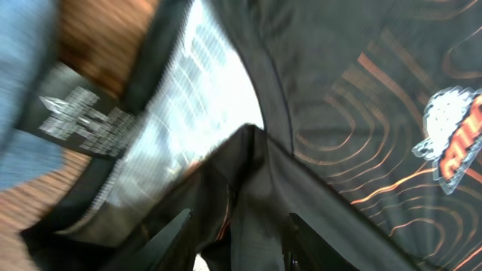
Please report the up or down distance, in the wrist camera image, between the gripper's pointing line and the black care label.
Should be 3.6 centimetres up.
sideways move needed to align with the black care label?
My estimate is 6.5 centimetres to the left.
Is the light-blue fabric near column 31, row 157 right of the gripper or left of it?
The light-blue fabric? left.
How much more forward travel do the fingers need to be level with the light-blue fabric?
1.0 centimetres or so.
What's the forward offset of the black care label from the fingertips along the tool axis?
1.9 centimetres or so.
